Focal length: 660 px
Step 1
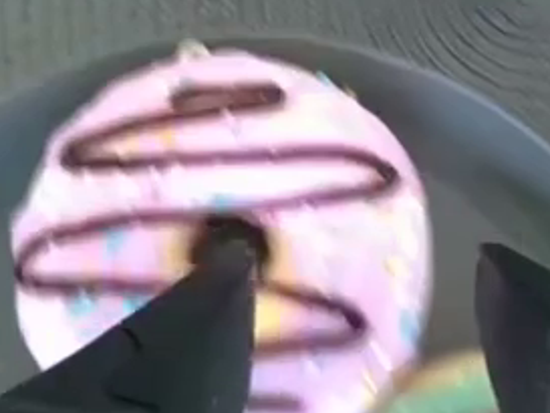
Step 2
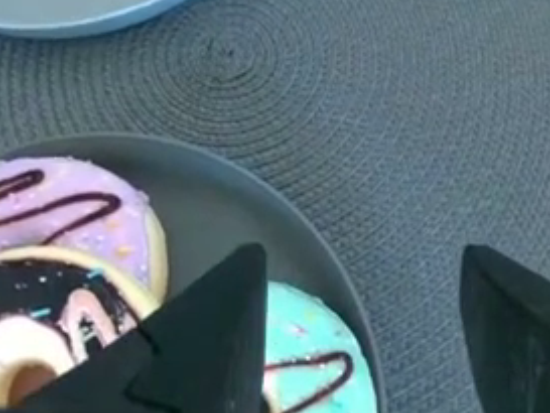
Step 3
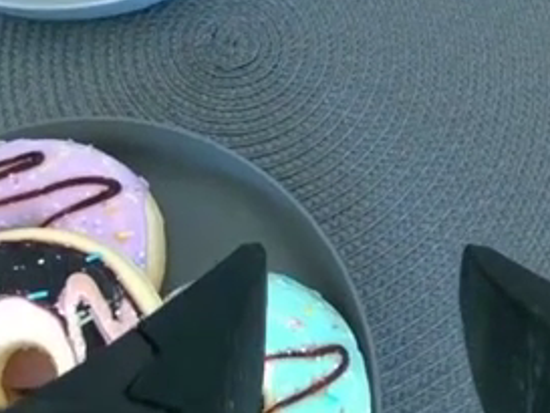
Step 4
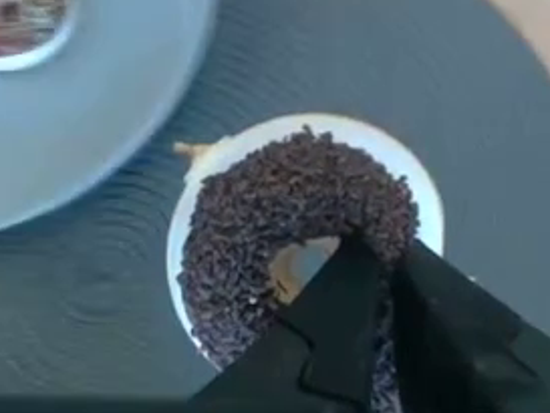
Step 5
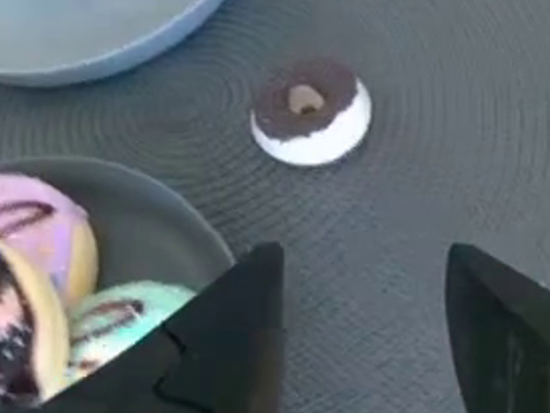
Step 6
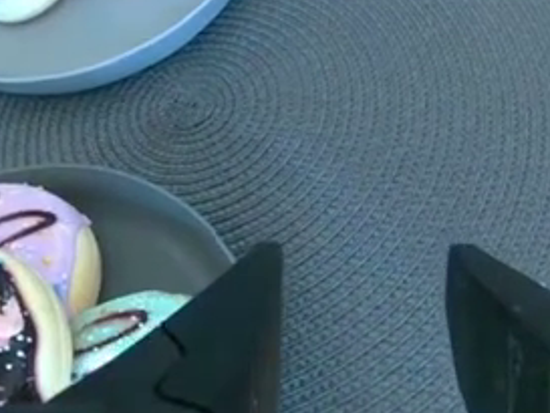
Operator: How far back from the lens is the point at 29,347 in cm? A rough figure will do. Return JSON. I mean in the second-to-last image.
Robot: {"estimate_cm": 19}
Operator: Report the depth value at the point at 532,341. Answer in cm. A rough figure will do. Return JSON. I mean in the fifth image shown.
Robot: {"estimate_cm": 7}
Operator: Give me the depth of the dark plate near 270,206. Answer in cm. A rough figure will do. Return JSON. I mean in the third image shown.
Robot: {"estimate_cm": 23}
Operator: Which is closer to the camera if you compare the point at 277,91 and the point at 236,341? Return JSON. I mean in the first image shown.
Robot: {"estimate": "point at 236,341"}
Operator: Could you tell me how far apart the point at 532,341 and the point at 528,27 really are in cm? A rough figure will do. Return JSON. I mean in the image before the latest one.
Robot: {"estimate_cm": 25}
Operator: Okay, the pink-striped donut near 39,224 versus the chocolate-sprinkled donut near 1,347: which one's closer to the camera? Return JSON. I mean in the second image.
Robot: {"estimate": "chocolate-sprinkled donut"}
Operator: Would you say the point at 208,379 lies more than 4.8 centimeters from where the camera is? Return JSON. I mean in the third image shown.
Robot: {"estimate": true}
